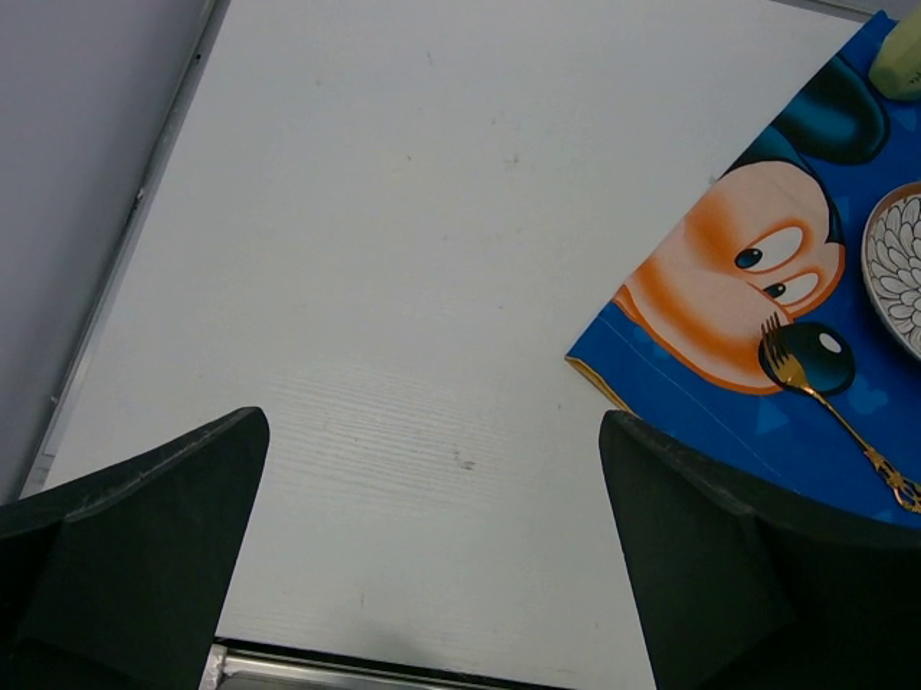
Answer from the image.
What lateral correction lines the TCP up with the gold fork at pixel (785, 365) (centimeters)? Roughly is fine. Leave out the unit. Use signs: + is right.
28

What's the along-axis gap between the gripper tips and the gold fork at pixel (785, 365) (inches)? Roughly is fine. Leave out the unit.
8

